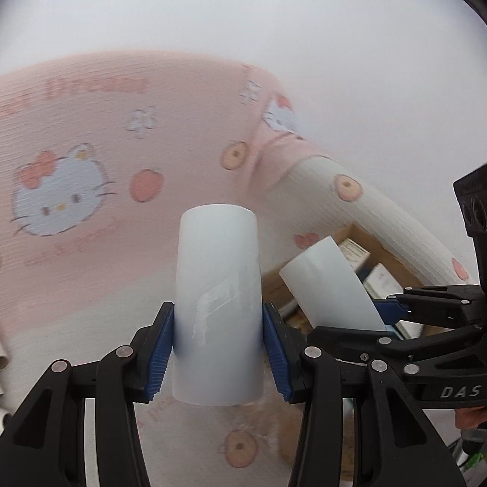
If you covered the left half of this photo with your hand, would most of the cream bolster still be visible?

Yes

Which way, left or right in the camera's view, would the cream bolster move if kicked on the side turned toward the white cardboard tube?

Right

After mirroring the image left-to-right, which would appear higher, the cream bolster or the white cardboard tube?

The cream bolster

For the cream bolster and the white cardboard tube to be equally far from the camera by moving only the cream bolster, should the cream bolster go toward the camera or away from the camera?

Toward the camera

